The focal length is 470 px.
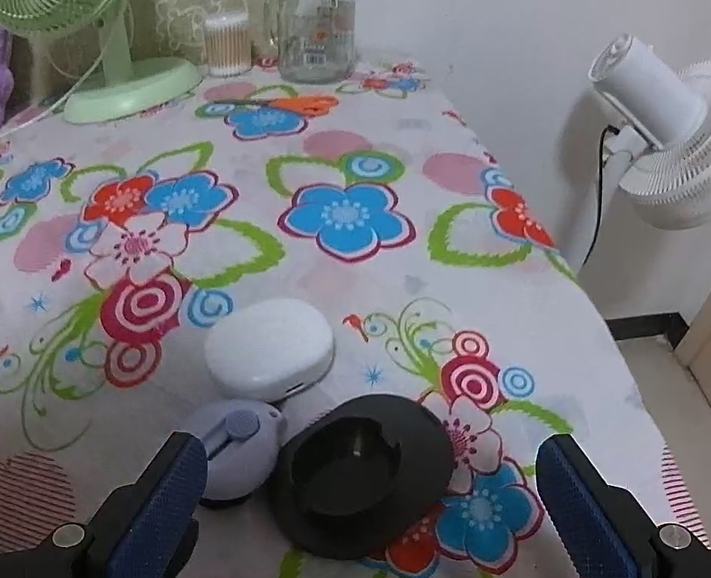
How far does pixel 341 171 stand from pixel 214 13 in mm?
349

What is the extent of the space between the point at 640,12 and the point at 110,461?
84.5 cm

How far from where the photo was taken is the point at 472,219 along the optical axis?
285mm

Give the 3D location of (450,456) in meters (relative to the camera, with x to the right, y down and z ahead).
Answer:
(0.036, 0.063, 0.165)

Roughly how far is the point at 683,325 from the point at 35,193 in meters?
1.449

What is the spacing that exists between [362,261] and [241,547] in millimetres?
160

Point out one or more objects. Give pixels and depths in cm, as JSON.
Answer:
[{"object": "white oval case", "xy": [268, 347], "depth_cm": 18.5}, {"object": "knob", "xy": [237, 446], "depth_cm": 15.3}, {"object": "white floor fan", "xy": [692, 136], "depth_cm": 47.3}]

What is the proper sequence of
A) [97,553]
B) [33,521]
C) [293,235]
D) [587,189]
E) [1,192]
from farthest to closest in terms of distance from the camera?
[587,189]
[1,192]
[293,235]
[33,521]
[97,553]

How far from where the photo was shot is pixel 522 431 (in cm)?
17.6

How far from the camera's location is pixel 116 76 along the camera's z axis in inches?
17.81

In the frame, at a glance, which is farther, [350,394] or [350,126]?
[350,126]

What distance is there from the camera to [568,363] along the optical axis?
203 millimetres

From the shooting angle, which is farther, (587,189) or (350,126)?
(587,189)

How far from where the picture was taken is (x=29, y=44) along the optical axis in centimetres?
48.0

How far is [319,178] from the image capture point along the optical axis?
318mm

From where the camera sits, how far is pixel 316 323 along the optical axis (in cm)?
19.5

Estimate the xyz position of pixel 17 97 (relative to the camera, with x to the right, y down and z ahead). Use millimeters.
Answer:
(-514, -297, 526)

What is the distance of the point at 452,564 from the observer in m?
0.137
